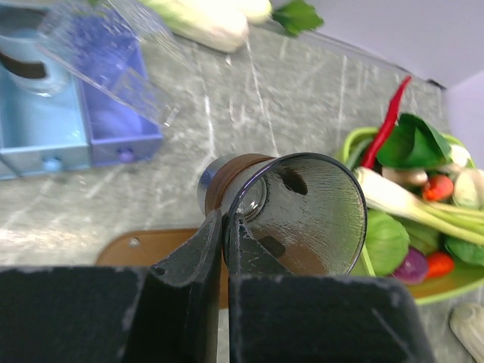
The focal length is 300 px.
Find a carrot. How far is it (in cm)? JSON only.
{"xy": [441, 262], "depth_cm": 52.9}
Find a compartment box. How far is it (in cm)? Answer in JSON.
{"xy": [42, 130], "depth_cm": 35.0}
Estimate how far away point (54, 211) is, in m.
0.34
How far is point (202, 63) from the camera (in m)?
0.47
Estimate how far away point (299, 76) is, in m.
0.56
